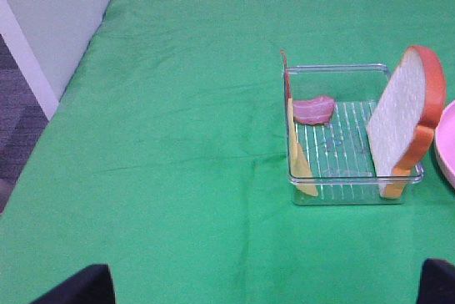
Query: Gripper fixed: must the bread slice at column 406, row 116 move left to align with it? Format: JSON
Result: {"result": true}
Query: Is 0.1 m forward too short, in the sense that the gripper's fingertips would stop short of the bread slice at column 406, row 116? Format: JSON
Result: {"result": true}
